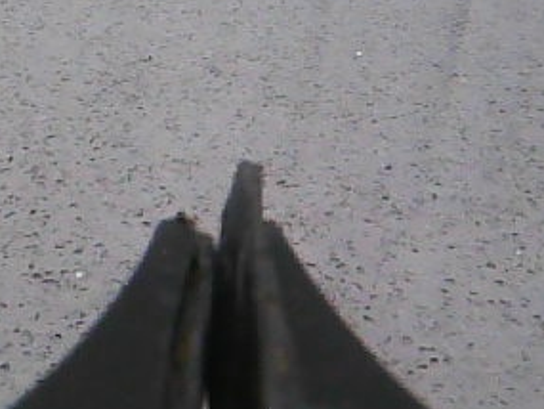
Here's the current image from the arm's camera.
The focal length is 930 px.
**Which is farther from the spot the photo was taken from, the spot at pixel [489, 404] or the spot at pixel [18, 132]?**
The spot at pixel [18, 132].

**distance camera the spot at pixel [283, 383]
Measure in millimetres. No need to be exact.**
82 millimeters.

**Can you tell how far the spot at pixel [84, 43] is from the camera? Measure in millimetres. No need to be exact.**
376 millimeters.

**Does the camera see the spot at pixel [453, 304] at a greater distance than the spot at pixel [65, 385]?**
Yep.

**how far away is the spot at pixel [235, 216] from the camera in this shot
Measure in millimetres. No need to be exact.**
122 millimeters.

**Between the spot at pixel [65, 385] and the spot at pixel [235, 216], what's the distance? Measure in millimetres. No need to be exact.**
45 millimeters.

